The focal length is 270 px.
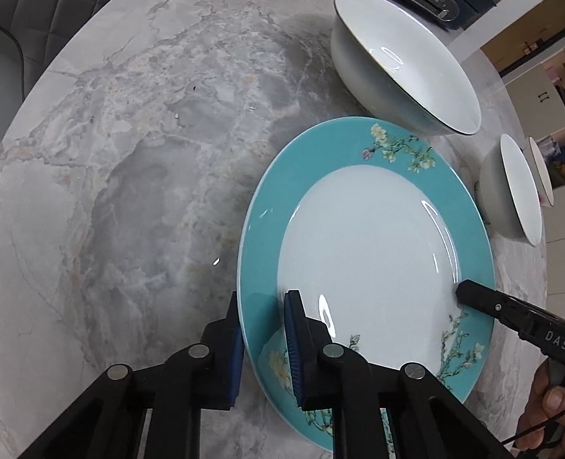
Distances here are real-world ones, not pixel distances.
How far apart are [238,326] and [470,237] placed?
19.4 cm

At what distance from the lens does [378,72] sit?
13.8 centimetres

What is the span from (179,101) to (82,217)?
9.3 cm

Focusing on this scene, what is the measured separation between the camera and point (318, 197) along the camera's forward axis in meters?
0.154

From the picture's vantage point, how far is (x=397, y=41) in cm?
20.2

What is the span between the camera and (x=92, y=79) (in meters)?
0.128

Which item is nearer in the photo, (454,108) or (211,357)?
(211,357)

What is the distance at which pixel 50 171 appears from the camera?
0.111 m

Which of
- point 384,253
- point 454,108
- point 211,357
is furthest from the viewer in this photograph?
point 454,108

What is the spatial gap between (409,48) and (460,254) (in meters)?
0.205

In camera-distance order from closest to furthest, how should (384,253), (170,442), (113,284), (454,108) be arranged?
(170,442) < (113,284) < (384,253) < (454,108)

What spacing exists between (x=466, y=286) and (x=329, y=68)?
8.36 inches

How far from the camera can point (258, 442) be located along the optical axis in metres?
0.122

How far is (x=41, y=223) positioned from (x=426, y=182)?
0.853ft

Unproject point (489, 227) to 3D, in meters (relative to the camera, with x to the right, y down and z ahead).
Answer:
(0.242, -0.002, 0.243)

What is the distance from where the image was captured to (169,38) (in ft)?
0.506

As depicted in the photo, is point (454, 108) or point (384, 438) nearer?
point (384, 438)

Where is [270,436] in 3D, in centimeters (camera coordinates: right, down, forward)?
(-0.5, 12.4, 12.5)

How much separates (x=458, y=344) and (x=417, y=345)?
0.040m

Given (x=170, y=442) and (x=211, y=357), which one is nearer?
(x=170, y=442)

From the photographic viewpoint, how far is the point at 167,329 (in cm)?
12.1

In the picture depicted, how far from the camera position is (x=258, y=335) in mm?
106

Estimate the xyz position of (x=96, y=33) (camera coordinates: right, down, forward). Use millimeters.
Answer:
(-149, -164, 134)
